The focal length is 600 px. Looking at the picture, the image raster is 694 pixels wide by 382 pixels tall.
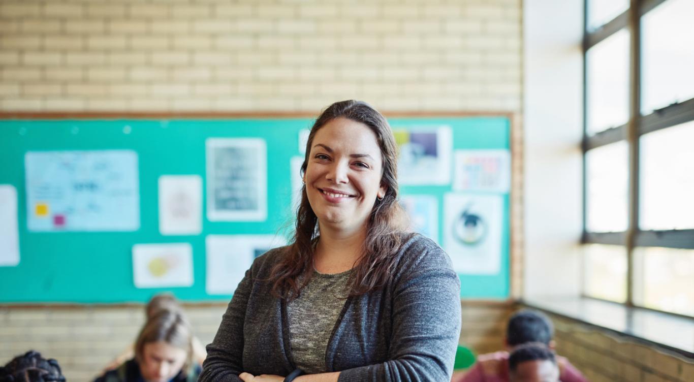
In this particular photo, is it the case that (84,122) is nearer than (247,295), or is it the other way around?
(247,295)

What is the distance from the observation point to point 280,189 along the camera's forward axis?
3836mm

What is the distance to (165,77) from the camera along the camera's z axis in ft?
12.6

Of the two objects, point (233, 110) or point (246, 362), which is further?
point (233, 110)

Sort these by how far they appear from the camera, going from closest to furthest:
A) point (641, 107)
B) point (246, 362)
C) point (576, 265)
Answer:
1. point (246, 362)
2. point (641, 107)
3. point (576, 265)

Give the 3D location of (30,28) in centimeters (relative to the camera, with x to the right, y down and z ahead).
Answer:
(-203, -104, 384)

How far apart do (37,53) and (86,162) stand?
2.51 feet

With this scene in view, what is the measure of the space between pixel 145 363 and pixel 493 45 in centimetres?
280

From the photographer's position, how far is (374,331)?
3.89 ft

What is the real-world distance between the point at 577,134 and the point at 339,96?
1596mm

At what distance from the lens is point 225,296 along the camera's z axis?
12.6ft

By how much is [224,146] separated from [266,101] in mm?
396

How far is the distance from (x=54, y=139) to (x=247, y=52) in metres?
1.35

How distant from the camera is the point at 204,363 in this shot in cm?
133

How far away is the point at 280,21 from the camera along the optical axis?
3854 mm

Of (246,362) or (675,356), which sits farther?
(675,356)

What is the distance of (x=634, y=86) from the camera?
11.0 feet

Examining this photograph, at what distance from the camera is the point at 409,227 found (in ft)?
4.54

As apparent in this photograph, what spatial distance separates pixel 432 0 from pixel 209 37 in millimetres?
1463

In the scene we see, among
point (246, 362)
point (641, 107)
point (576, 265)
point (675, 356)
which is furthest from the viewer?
point (576, 265)

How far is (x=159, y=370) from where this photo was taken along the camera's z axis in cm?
267

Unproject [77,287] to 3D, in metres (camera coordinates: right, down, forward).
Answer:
(-1.72, 0.61, 3.82)

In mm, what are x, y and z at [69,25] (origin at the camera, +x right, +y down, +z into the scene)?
(-1775, -1062, 3836)
